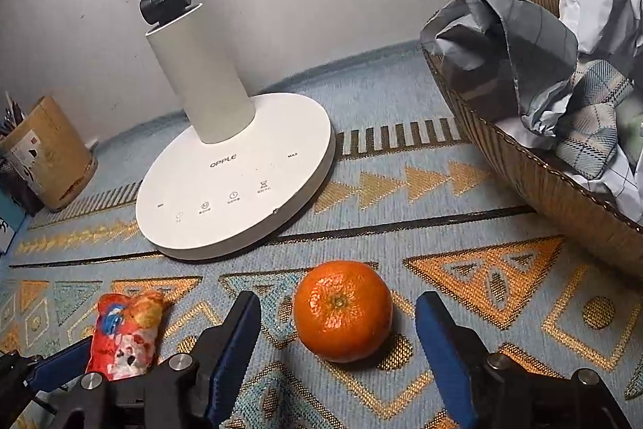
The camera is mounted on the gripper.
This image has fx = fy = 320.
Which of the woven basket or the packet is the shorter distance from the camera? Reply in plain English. The closer one is the woven basket.
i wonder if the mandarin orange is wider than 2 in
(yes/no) No
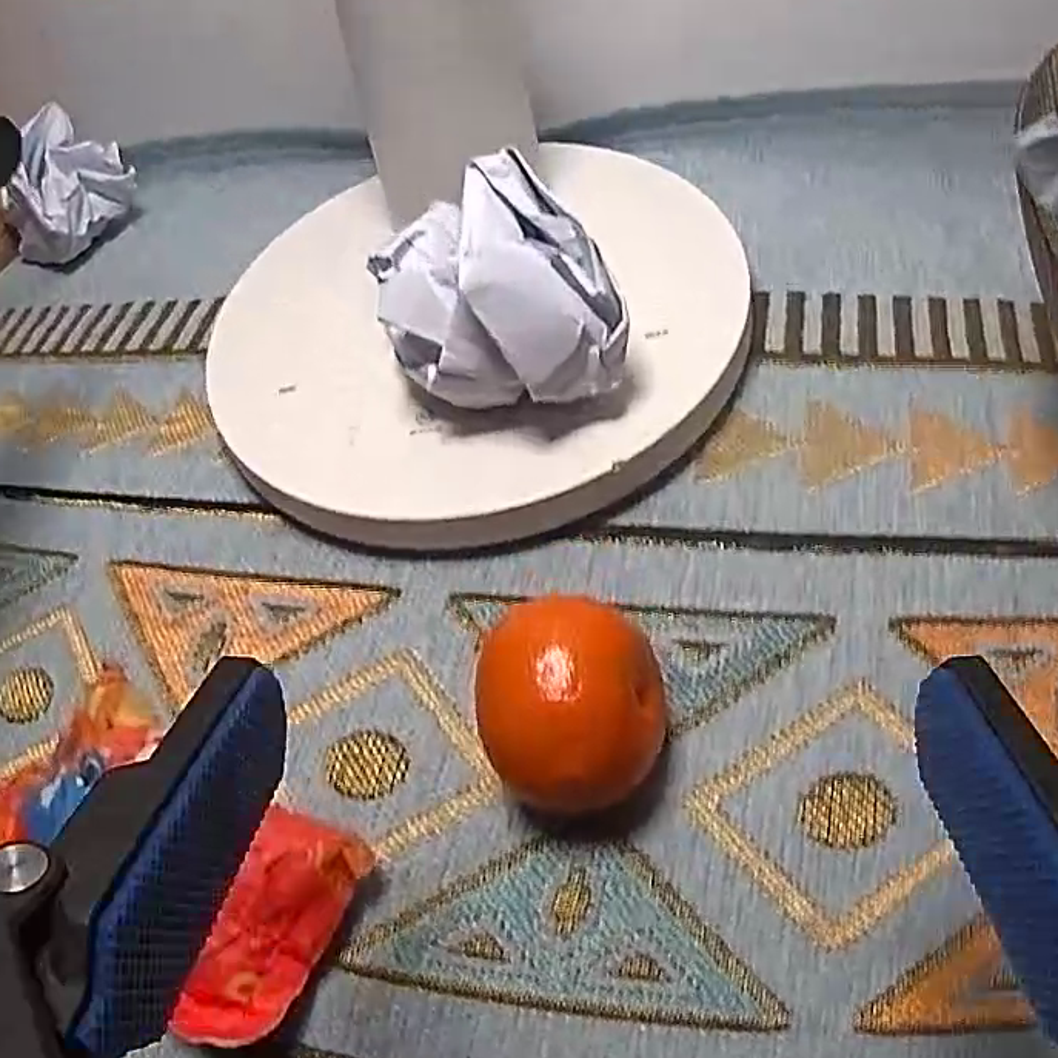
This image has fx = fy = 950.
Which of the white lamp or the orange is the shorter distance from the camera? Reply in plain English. The closer one is the orange.
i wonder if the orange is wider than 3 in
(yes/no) No
